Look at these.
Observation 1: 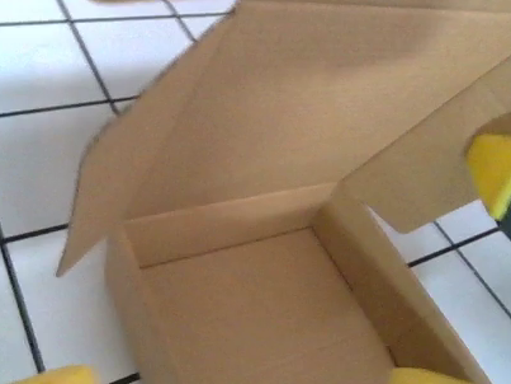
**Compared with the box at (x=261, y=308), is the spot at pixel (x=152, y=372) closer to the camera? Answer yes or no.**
yes

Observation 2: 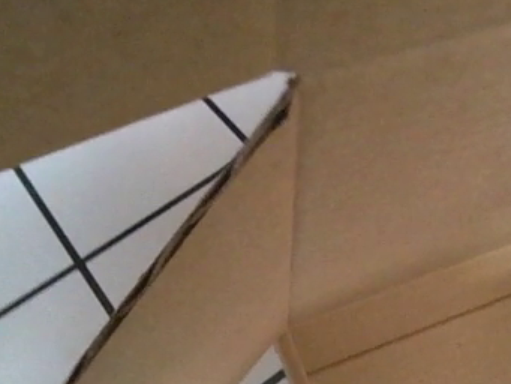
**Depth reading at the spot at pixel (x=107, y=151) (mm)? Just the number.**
313

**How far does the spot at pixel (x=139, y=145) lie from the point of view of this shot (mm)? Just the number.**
312

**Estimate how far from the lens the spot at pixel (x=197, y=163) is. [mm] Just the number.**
302

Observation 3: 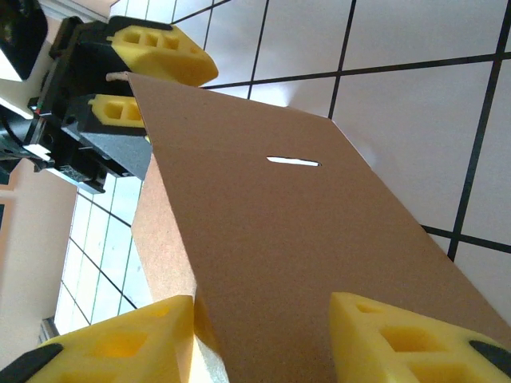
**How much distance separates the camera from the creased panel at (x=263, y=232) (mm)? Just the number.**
113

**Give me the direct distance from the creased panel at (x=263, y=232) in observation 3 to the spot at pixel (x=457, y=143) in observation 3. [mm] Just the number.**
137

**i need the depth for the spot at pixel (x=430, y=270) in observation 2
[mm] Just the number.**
188

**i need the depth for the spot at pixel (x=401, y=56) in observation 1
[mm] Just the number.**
182

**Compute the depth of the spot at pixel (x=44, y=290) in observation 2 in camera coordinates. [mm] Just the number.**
271

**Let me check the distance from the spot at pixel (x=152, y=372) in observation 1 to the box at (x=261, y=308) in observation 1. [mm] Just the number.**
86

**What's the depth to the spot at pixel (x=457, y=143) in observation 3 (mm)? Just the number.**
179

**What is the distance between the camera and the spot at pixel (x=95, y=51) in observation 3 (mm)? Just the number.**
193

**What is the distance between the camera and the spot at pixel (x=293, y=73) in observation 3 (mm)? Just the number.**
273

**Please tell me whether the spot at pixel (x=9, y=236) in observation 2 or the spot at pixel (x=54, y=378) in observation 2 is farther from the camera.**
spot at pixel (x=9, y=236) in observation 2

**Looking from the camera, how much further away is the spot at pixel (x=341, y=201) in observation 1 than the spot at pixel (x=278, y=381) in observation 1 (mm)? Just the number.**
46

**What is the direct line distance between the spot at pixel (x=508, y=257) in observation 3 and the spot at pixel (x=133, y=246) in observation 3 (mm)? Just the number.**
434

